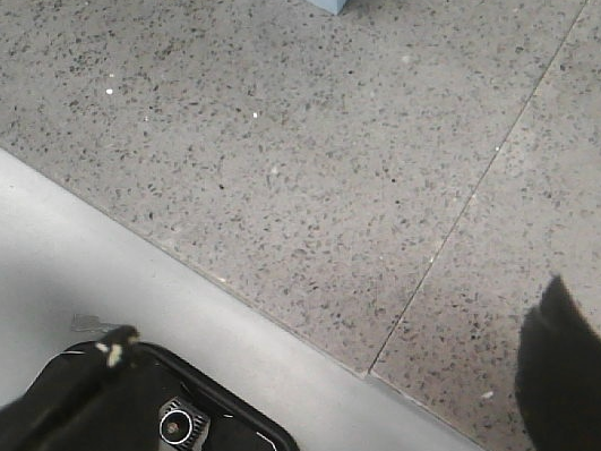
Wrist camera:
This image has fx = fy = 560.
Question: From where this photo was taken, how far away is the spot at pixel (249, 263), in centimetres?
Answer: Approx. 25.3 cm

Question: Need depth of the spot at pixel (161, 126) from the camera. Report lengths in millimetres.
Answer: Approx. 272 mm

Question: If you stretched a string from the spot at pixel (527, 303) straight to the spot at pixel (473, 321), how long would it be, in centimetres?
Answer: Approx. 2.5 cm

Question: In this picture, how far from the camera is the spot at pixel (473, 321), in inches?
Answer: Approx. 9.5 in

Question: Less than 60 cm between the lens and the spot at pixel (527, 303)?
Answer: Yes

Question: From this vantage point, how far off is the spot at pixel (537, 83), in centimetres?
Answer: Approx. 26.7 cm

